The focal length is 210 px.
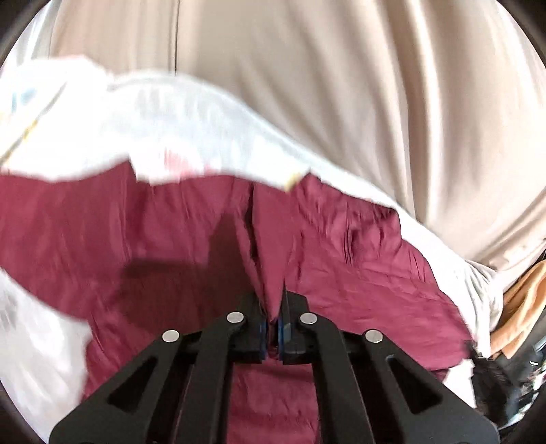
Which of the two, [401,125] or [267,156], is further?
[267,156]

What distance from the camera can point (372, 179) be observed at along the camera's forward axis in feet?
1.340

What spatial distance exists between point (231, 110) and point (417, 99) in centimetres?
33.3

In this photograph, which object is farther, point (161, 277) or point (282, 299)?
point (161, 277)

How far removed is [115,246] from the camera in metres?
0.171

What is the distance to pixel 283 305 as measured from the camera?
89 millimetres

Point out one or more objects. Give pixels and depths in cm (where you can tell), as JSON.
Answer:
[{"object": "orange cloth", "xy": [521, 308]}, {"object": "dark red quilted jacket", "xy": [341, 259], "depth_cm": 28.0}, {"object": "white floral bedcover", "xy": [190, 136], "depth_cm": 32.6}]

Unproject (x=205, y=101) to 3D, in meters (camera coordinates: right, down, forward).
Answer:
(-0.124, -0.224, 0.331)

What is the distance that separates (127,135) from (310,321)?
401 millimetres

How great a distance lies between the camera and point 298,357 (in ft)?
0.214

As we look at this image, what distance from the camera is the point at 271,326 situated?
8.2cm

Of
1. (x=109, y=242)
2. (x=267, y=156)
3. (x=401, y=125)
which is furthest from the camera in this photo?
(x=267, y=156)

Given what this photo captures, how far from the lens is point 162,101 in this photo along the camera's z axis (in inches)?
12.05

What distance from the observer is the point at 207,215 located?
0.250 metres

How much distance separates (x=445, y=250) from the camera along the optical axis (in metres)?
0.450

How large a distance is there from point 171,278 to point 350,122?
1.173 feet

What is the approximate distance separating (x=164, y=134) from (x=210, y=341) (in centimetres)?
35.5

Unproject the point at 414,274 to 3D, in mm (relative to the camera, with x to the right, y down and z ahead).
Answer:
(251, 92, 301)
